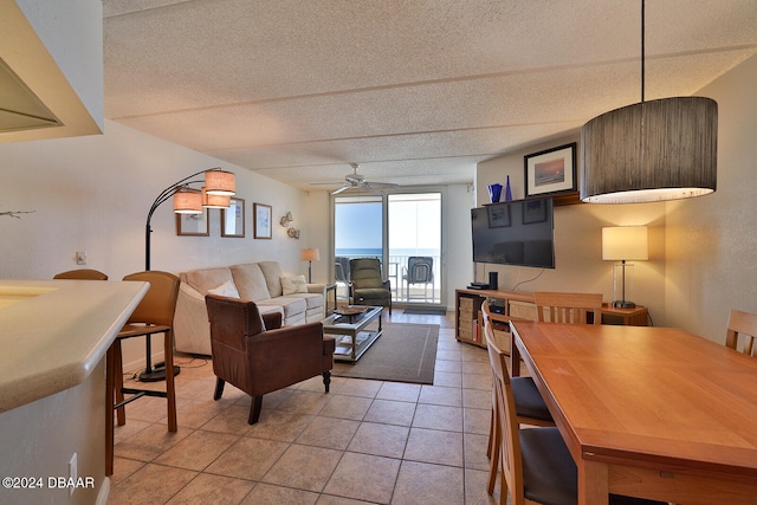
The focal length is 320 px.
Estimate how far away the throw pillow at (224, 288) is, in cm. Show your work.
Opposite edges: (208, 291), (239, 295)
Physical size ≈ 37.3 cm
Size in pixels = √((239 − 208)² + (295 − 291)²) = 31 px
Distance = focal length × physical size / size in pixels = 320 × 37.3 / 31 = 385.0 cm
